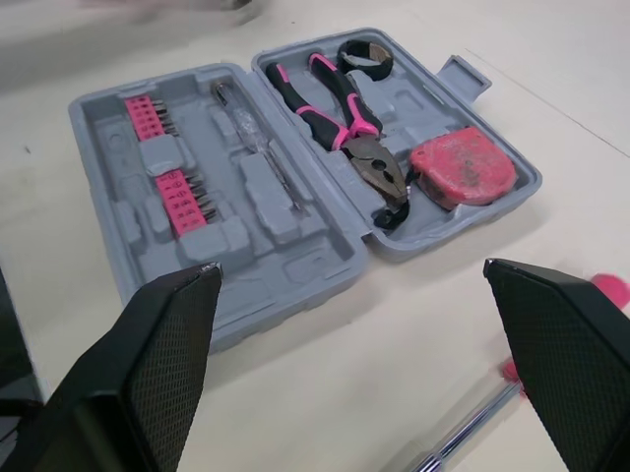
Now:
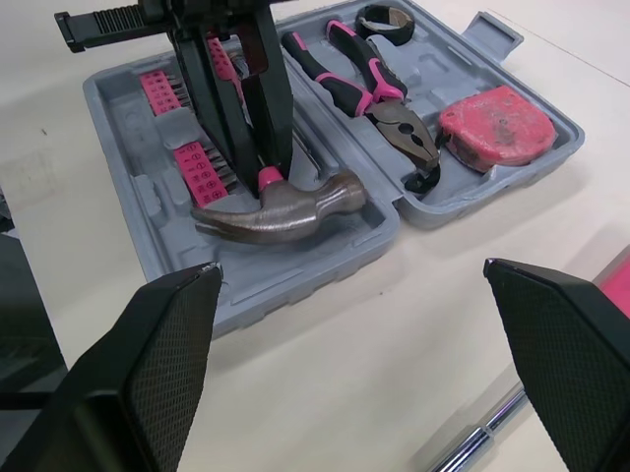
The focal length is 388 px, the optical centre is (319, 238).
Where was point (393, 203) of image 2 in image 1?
[362, 238]
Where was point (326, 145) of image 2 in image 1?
[302, 178]
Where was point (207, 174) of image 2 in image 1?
[187, 202]
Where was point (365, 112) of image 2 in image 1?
[341, 147]
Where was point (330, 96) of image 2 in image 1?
[309, 129]
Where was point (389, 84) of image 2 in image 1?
[365, 120]
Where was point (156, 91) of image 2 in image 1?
[140, 117]
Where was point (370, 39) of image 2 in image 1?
[350, 74]
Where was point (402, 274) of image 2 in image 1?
[368, 306]
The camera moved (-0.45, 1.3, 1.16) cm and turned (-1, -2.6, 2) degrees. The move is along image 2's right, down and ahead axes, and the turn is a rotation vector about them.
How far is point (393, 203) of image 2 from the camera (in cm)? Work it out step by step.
Same point in image 1: (362, 238)
Lens distortion: small
With the camera's turn undone = (362, 238) rotated by (1, 2.6, -2) degrees = (380, 229)
Parallax in y = 229 - 203 = 26 px
Pixels from centre = 229 - 238 = -9 px
Depth = (focal length × move down - pixels from centre × move ahead) / parallax = (388 × 1.3 - (-9) × 1.16) / 26 = (504.4 - (-10.44)) / 26 = 514.84 / 26 = 19.8 cm
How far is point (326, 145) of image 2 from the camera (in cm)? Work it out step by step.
Same point in image 1: (302, 178)
Lens distortion: small
With the camera's turn undone = (302, 178) rotated by (1, 2.6, -2) degrees = (317, 171)
Parallax in y = 171 - 145 = 26 px
Pixels from centre = 171 - 238 = -67 px
Depth = (focal length × move down - pixels from centre × move ahead) / parallax = (388 × 1.3 - (-67) × 1.16) / 26 = (504.4 - (-77.72)) / 26 = 582.12 / 26 = 22.4 cm
